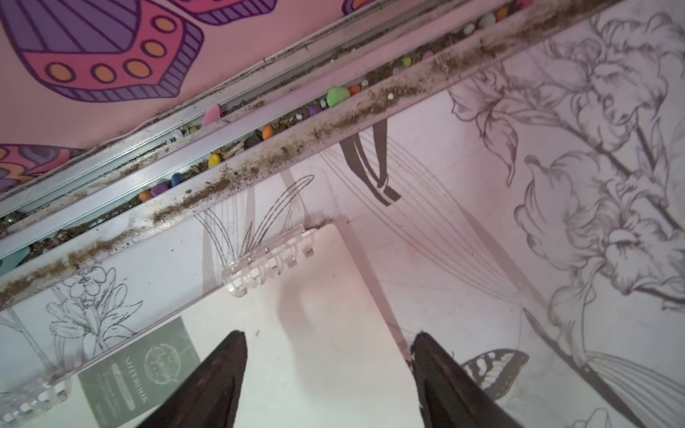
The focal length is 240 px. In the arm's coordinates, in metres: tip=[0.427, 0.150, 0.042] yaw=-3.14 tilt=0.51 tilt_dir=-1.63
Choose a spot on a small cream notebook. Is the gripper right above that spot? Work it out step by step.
Small cream notebook: pixel (326, 372)
Going straight down, the gripper lands at: (329, 321)
Error right in the picture ≈ -0.002 m
Error up in the picture ≈ -0.025 m
Picture right, in the arm's axes = (cos(yaw), sin(yaw)) = (cos(-3.14), sin(-3.14)) = (-1.000, -0.002)
Picture up, in the arm's axes = (-sin(yaw), cos(yaw)) = (0.002, -1.000)
Move = error right * picture right + error up * picture up = -0.002 * (-1.000, -0.002) + (-0.025) * (0.002, -1.000) = (0.002, 0.025) m
New position = tip + move = (0.427, 0.150) + (0.002, 0.025) = (0.429, 0.175) m
Length of the move = sqrt(0.002^2 + 0.025^2) = 0.025 m
Lined up (within 0.02 m)? 0.025 >= 0.02, so no
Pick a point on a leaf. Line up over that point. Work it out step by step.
Leaf: pixel (70, 330)
Going straight down, the gripper lands at: (329, 321)
Error right in the picture ≈ -0.136 m
Error up in the picture ≈ -0.008 m
Picture right, in the arm's axes = (cos(yaw), sin(yaw)) = (cos(-3.14), sin(-3.14)) = (-1.000, -0.002)
Picture up, in the arm's axes = (-sin(yaw), cos(yaw)) = (0.002, -1.000)
Move = error right * picture right + error up * picture up = -0.136 * (-1.000, -0.002) + (-0.008) * (0.002, -1.000) = (0.136, 0.008) m
New position = tip + move = (0.427, 0.150) + (0.136, 0.008) = (0.563, 0.158) m
Length of the move = sqrt(0.136^2 + 0.008^2) = 0.136 m
Lined up already (within 0.02 m)? 0.136 >= 0.02, so no
